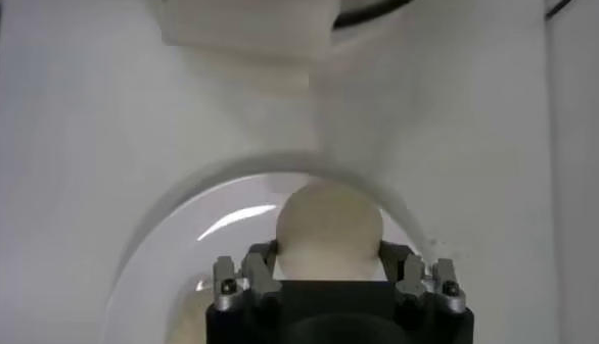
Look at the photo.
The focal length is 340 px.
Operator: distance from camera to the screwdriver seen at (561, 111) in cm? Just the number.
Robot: Screwdriver not visible.
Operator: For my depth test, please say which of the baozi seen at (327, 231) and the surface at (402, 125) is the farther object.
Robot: surface at (402, 125)
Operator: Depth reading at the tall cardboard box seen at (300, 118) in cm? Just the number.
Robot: No tall cardboard box visible.
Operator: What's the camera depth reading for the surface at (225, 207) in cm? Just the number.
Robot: 33.6
